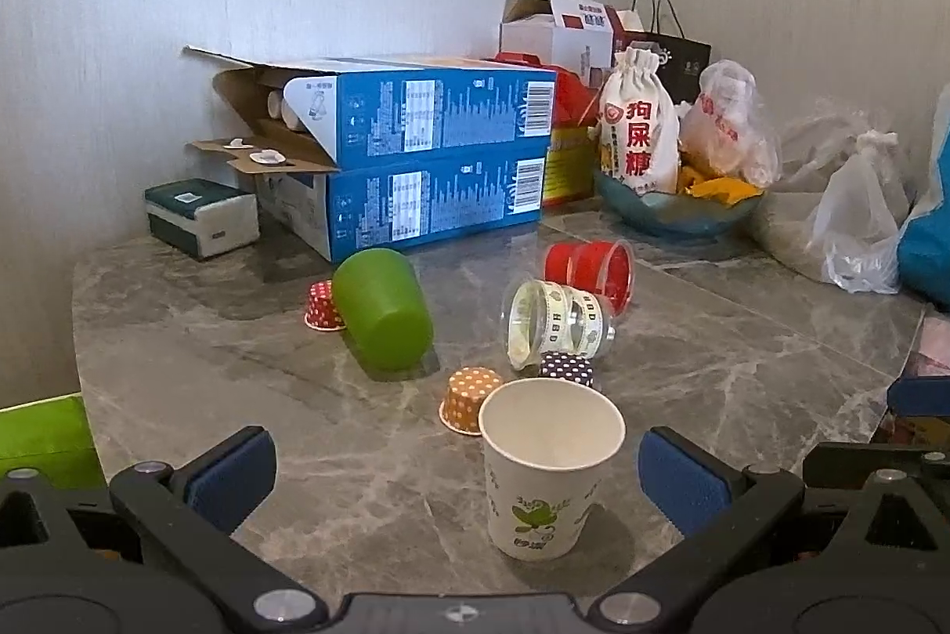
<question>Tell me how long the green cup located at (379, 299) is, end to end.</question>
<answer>10.1 cm.</answer>
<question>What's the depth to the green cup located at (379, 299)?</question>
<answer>43.1 cm.</answer>
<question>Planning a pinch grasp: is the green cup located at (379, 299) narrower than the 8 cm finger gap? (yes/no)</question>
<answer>Yes.</answer>
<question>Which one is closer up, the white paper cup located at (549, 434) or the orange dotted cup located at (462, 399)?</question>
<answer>The white paper cup.</answer>
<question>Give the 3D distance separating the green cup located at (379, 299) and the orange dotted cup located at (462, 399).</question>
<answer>10.3 cm.</answer>
